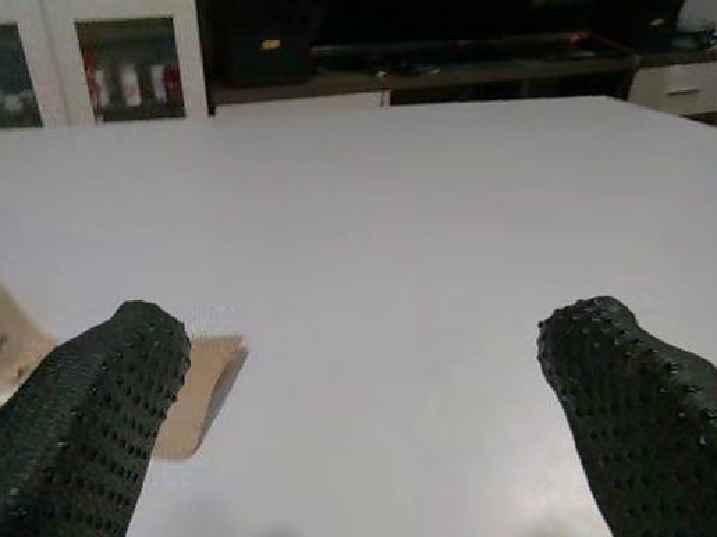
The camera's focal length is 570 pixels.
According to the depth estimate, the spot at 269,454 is 18.6 cm from the camera.
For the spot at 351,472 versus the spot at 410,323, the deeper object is the spot at 410,323.
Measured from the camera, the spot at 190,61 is 134.7 cm away.
